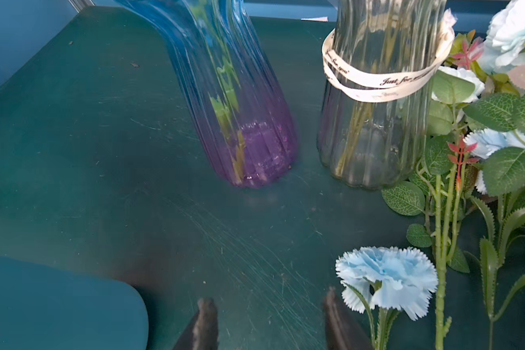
[request] What move in the plane at right angles to the fingers makes the tool tip face the light blue cylinder vase @ (7, 338) head-on?
[reply] 133 mm to the left, 48 mm down
[request] Sideways adjustment for the blue carnation @ (402, 271)?
[reply] 100 mm to the right
[request] Compute the up-down displacement of the cream ribbon from the gripper's pointing axis in the gripper frame.
[reply] 51 mm up
